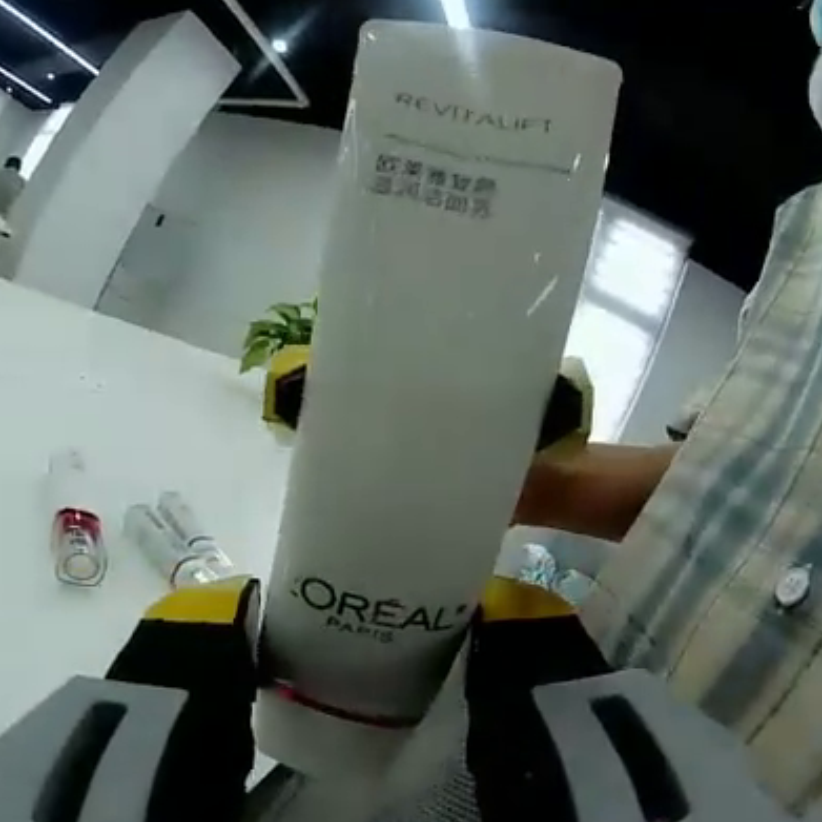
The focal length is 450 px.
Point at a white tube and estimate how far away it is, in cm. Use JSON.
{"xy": [476, 129], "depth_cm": 6.6}
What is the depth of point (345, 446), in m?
0.073
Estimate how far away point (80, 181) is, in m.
2.148
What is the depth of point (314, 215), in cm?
296.0
